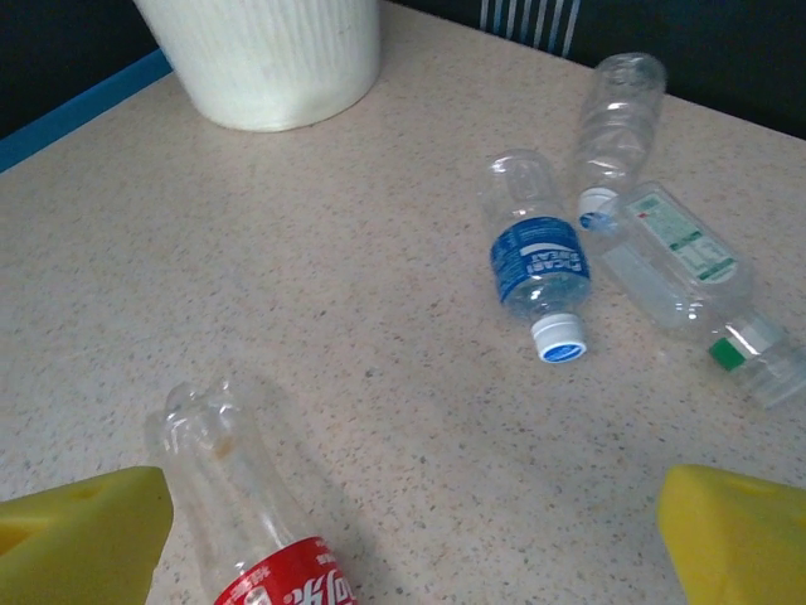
fingertip-to-red label near (300, 574) lateral offset	Left 51 mm
lateral correction for the blue-labelled bottle near (538, 261)	Right
the red label near (300, 574) forward separation from the jaw tips along the gripper's axis	83 mm
